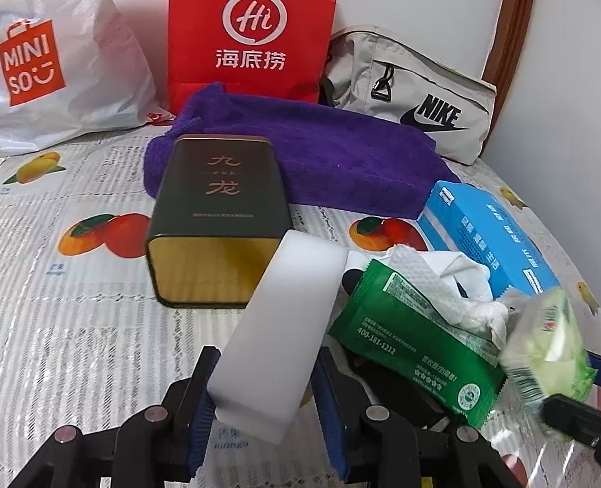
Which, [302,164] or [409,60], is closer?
[302,164]

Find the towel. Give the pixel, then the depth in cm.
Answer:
[321,155], 36.4 cm

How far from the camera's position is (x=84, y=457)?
50mm

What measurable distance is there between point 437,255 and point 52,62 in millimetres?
407

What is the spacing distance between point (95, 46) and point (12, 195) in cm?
18.5

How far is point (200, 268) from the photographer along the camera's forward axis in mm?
159

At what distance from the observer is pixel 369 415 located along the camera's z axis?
0.246 feet

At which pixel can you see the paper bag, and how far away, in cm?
[255,20], 33.2 cm

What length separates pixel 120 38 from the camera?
26.0 centimetres

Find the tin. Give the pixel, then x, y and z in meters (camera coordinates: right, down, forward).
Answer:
(220, 190), at (-0.045, -0.031, 0.171)

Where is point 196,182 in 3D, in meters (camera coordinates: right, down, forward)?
(-0.060, -0.038, 0.173)

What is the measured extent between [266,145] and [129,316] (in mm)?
156

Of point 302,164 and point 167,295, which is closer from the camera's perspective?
point 167,295

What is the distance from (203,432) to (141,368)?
0.093 m

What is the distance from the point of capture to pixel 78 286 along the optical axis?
6.66 inches

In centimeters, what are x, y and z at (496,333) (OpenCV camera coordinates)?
(12.2, 5.0, 15.5)

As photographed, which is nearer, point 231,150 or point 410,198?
point 231,150

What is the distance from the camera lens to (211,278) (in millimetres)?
166

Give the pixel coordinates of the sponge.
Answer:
(285,315)

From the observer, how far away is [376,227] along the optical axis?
28.6 cm

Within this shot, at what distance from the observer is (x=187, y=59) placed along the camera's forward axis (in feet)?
1.140
